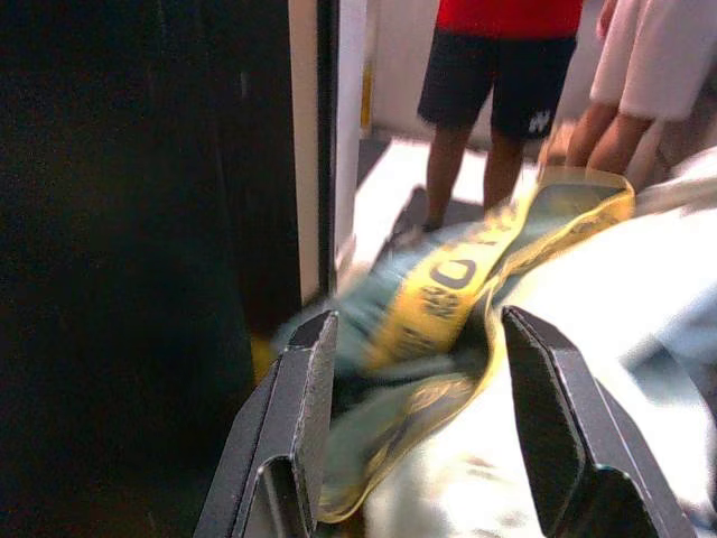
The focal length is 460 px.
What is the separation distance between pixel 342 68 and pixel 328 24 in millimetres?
100

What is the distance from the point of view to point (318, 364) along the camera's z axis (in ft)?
0.301

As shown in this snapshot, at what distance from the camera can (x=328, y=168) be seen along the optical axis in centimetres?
109.9

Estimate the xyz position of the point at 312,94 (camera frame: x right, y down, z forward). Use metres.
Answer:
(-0.103, -0.376, 0.966)

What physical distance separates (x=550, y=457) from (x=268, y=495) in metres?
0.049

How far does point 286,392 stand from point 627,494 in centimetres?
5.5

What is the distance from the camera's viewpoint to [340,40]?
970mm

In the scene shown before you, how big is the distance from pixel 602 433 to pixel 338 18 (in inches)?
40.65

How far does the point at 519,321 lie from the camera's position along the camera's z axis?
0.347 feet

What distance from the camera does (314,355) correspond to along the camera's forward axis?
91 mm

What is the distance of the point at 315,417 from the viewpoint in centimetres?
8.7

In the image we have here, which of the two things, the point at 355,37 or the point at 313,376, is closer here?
the point at 313,376

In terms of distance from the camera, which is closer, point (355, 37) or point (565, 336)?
point (565, 336)

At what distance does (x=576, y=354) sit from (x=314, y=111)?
987 millimetres

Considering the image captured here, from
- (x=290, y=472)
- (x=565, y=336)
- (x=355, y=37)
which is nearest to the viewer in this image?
(x=290, y=472)

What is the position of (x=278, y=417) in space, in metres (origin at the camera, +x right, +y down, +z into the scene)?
(-0.014, 0.024, 0.077)

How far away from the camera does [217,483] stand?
0.068 m

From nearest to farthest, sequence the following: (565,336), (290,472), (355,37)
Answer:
(290,472)
(565,336)
(355,37)

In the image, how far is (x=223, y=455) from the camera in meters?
0.073

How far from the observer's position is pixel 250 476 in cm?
6.8

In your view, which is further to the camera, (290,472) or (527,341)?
(527,341)

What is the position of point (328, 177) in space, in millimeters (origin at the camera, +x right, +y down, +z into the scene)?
(-78, -229, 1111)

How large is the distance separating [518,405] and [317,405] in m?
0.045
